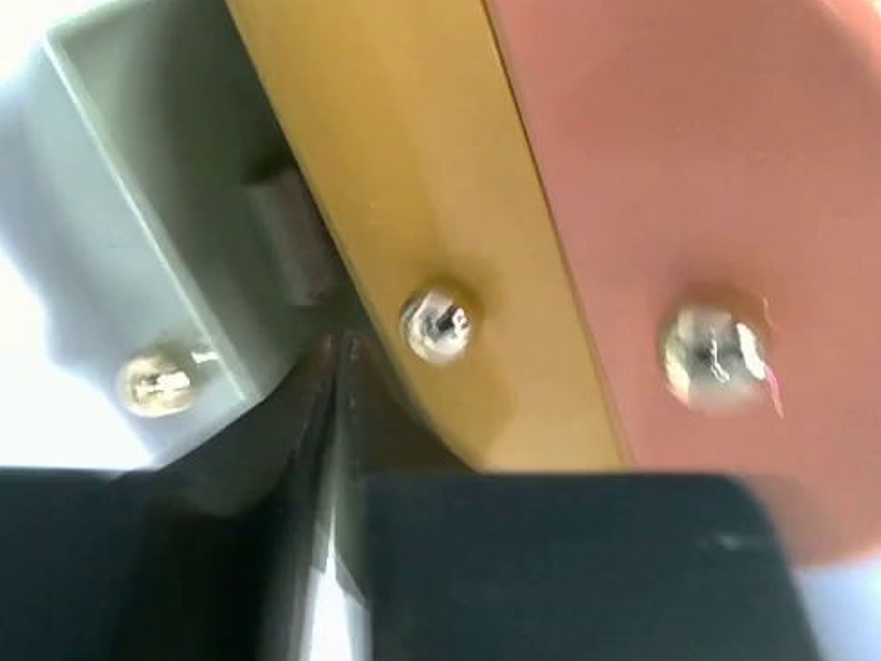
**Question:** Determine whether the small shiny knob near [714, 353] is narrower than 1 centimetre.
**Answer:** nope

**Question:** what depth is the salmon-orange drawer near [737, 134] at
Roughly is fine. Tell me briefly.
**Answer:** Its depth is about 13 centimetres.

